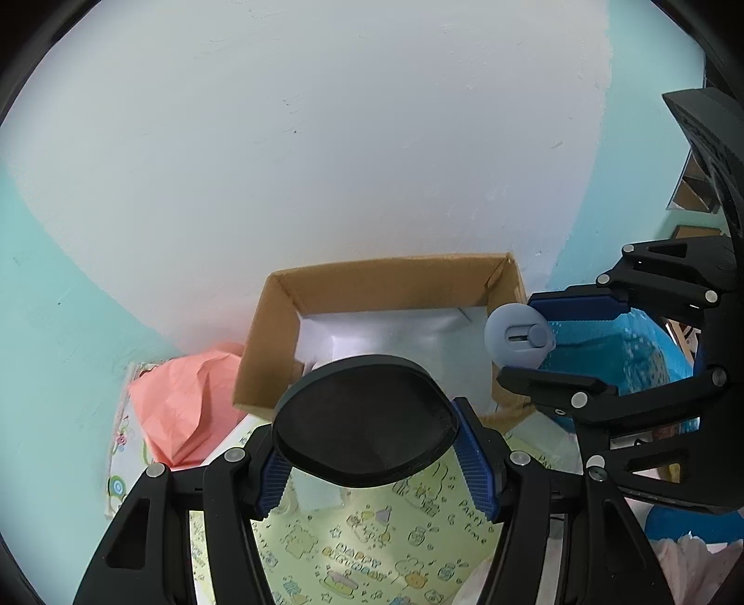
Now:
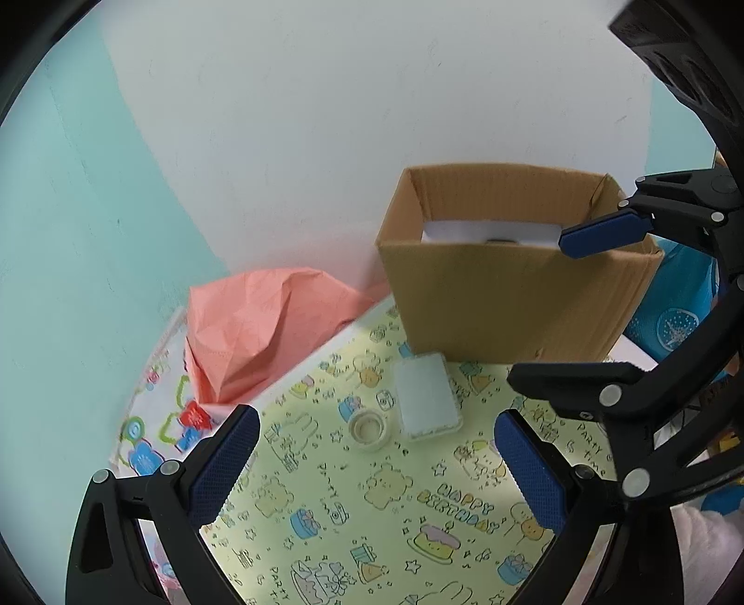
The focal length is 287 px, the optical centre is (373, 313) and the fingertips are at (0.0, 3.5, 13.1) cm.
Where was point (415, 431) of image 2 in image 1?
[308, 508]
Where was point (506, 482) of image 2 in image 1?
[390, 544]
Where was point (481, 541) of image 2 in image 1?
[373, 585]
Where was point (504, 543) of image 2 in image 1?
[392, 588]
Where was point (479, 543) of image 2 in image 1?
[372, 586]
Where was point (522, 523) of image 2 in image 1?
[406, 576]
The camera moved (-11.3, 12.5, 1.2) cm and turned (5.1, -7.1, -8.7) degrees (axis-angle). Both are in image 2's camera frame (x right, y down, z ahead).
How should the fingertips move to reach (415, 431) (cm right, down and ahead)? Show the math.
Match in image 1: (308, 508)
Lens distortion: too large to triangulate
Depth ≈ 24.1 cm
Right of the camera ≈ 3.8 cm
Down from the camera ≈ 10.6 cm
From the fingertips = (right, down, depth) - fingertips = (3.8, 10.6, 24.1) - (0.0, 3.5, 13.1) = (3.8, 7.1, 11.0) cm
Is that point where the fingertips would close? no
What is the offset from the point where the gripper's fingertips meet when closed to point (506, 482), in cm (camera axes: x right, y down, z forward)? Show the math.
Match in image 1: (390, 544)
Lens distortion: too large to triangulate
Depth ≈ 20.5 cm
Right of the camera ≈ 12.0 cm
Down from the camera ≈ 15.2 cm
From the fingertips = (right, down, depth) - fingertips = (12.0, 15.2, 20.5) - (0.0, 3.5, 13.1) = (12.0, 11.7, 7.4) cm
Is that point where the fingertips would close? no
